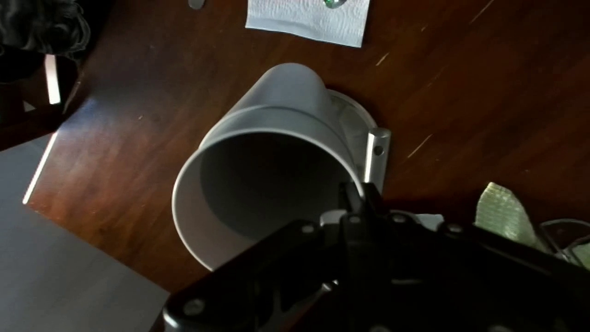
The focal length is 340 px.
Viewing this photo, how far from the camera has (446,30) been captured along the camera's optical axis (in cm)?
40.0

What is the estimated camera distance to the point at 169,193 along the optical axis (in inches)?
22.62

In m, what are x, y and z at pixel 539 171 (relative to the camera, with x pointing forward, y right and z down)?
(0.468, 0.335, 0.005)

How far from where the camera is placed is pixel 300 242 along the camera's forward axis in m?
0.112

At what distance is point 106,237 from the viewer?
644 millimetres

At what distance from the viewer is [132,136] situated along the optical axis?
1.731ft

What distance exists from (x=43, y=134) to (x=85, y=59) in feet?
0.517

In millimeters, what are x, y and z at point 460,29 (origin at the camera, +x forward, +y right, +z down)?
(398, 192, -163)

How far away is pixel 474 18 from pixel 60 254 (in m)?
1.343

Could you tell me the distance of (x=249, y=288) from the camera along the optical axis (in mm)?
92

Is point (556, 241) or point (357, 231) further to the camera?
point (556, 241)

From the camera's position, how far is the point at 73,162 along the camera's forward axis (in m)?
0.570

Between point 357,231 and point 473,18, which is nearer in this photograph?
point 357,231

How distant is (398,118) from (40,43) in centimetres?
47.9

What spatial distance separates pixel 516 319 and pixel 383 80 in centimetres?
39.7

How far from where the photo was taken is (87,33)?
17.44 inches

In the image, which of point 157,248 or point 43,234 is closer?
point 157,248
